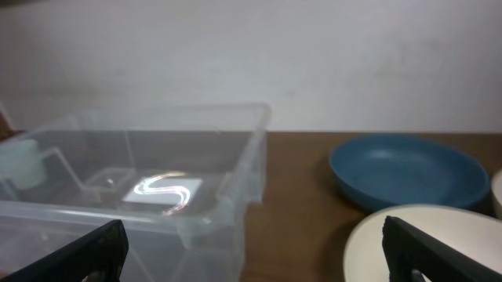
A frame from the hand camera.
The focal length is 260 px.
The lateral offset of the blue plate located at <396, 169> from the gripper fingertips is 26 centimeters to the right.
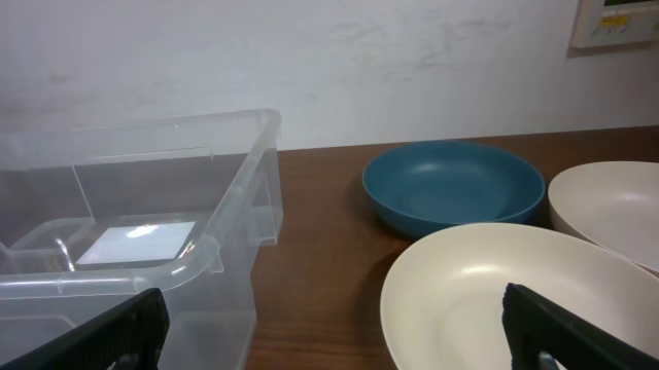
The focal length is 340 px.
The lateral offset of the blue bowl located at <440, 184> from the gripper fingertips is 16 centimeters to the right.
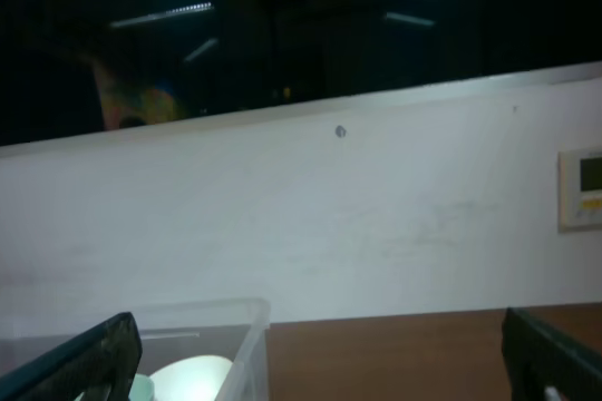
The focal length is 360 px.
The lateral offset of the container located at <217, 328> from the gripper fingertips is 12 centimeters to the left.
